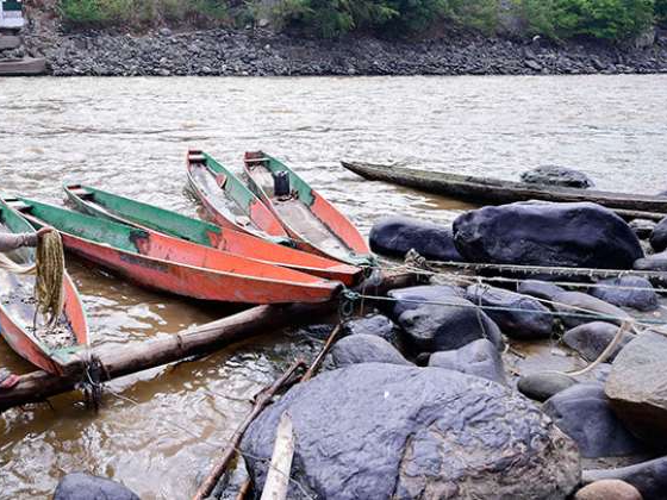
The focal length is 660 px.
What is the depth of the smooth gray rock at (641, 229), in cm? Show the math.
Edges: (628, 223), (656, 223)
Physical size ≈ 35.2 cm
Apparent size = 656 - 628 = 28 px
Depth = focal length × physical size / apparent size = 660 × 35.2 / 28 = 829.7 cm
